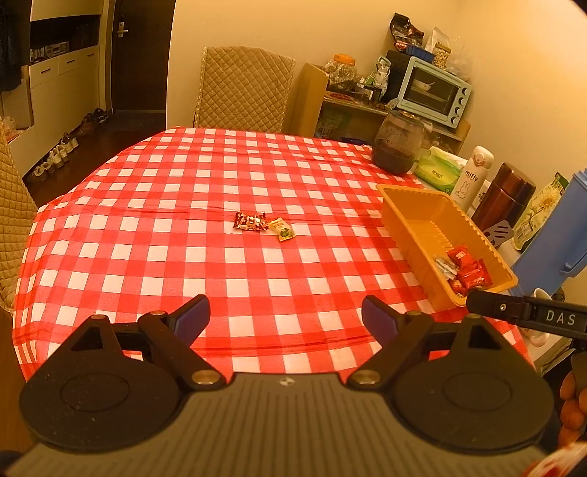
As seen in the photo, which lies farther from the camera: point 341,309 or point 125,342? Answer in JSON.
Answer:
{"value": "point 341,309"}
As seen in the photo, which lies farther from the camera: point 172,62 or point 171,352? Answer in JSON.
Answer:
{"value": "point 172,62"}
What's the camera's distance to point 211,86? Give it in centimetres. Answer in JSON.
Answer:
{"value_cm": 108.2}
